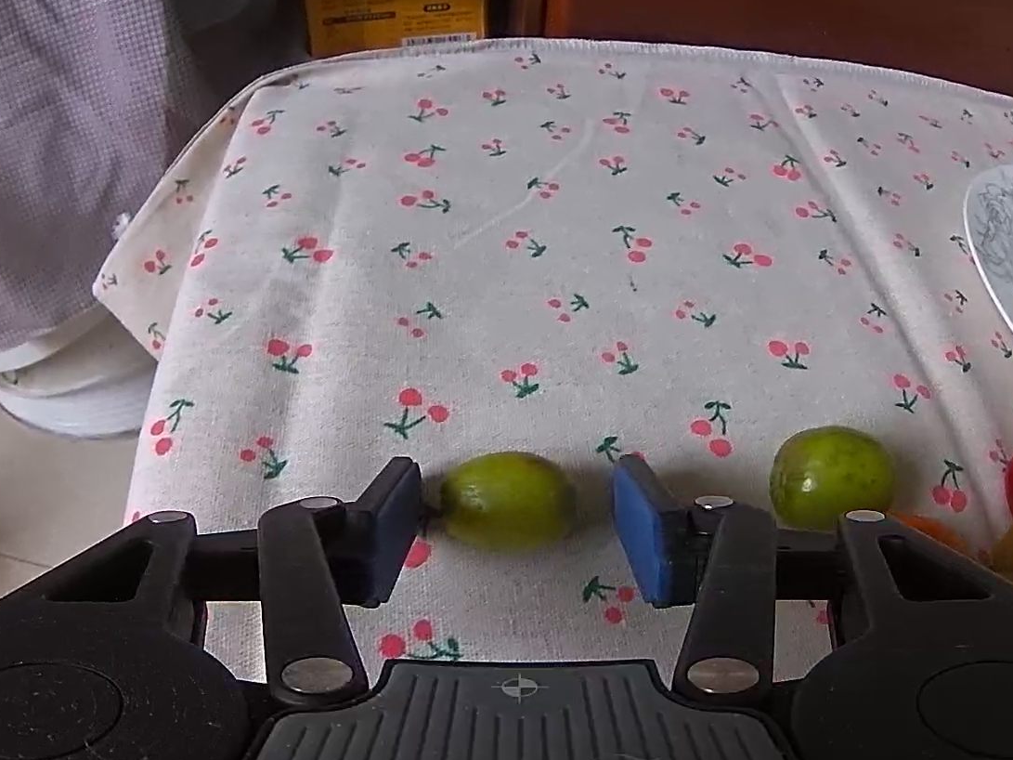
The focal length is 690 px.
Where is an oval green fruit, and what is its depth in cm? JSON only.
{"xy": [509, 496], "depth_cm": 15.1}
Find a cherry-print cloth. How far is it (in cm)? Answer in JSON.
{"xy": [521, 240], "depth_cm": 24.0}
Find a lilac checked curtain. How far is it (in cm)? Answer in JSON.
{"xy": [11, 54], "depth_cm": 31.8}
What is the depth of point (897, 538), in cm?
8.5
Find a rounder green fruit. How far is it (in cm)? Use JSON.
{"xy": [832, 477], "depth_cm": 15.2}
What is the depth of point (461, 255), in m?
0.232
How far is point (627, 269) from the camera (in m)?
0.233
